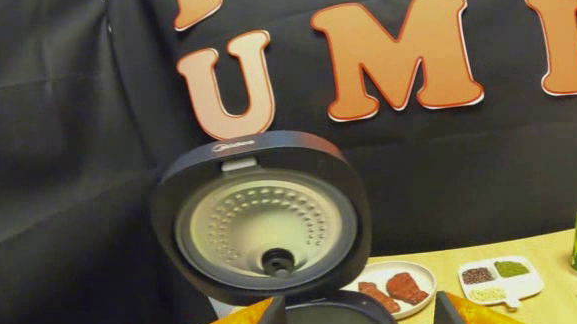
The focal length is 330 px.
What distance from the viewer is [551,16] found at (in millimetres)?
465

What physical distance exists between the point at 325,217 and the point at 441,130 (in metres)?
0.45

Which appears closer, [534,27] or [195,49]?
[534,27]

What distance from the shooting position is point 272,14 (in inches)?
29.51

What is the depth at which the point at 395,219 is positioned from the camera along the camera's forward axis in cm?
73.8

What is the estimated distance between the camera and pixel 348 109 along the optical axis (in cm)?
71.8

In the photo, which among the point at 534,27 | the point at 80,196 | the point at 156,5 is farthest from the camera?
the point at 156,5

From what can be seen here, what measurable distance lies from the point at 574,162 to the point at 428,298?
1.644 feet

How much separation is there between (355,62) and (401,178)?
1.065 ft

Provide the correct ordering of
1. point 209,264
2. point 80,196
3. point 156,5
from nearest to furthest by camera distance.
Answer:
1. point 209,264
2. point 80,196
3. point 156,5

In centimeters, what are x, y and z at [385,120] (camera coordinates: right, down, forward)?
(21.7, -10.8, 69.1)

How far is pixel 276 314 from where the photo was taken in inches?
5.18

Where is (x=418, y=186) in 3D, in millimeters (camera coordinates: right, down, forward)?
(301, 66, 697)

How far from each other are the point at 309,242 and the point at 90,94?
865 millimetres

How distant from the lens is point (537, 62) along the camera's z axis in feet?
1.69

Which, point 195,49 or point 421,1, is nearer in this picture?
point 421,1

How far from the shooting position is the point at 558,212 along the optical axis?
1.846ft

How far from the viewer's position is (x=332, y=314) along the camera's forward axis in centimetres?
37.7

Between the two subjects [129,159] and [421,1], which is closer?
[421,1]

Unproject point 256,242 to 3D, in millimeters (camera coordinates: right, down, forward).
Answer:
(-41, 108, 371)

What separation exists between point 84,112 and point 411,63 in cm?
90.1

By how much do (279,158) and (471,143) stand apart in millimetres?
537

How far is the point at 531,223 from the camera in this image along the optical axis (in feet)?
1.98
